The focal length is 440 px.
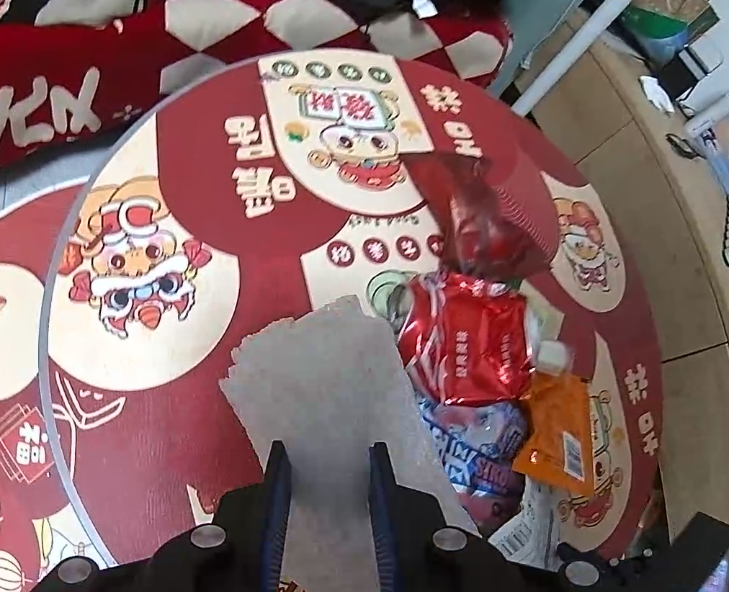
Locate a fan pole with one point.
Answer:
[609, 6]

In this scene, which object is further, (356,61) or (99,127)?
(99,127)

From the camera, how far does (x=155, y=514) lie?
0.711 ft

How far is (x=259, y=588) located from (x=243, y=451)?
0.200m

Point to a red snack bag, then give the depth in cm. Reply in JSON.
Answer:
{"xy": [463, 343], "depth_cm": 28.7}

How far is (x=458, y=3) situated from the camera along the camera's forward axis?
2.300ft

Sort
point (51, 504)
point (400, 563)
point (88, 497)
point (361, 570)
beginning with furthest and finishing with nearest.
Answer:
1. point (51, 504)
2. point (88, 497)
3. point (361, 570)
4. point (400, 563)

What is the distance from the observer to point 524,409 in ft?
0.982

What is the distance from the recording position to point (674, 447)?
2.243 ft

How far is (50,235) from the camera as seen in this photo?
11.61 inches

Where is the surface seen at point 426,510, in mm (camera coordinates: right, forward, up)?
(14, 86, -46)

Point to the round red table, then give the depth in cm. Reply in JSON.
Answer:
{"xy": [157, 407], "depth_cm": 23.9}

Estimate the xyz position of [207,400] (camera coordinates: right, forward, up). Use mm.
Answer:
(-96, 252, -63)

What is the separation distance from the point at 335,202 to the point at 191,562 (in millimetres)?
296

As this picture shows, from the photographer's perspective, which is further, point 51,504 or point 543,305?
point 543,305

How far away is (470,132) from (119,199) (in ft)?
1.095

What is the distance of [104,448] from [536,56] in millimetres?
1033

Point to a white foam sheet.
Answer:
(329, 386)

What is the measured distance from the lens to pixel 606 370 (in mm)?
389

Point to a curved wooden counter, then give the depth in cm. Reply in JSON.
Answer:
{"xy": [682, 263], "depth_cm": 65.4}

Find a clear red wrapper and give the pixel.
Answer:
(481, 214)

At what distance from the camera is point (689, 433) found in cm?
65.2

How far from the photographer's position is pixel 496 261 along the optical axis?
1.095 ft
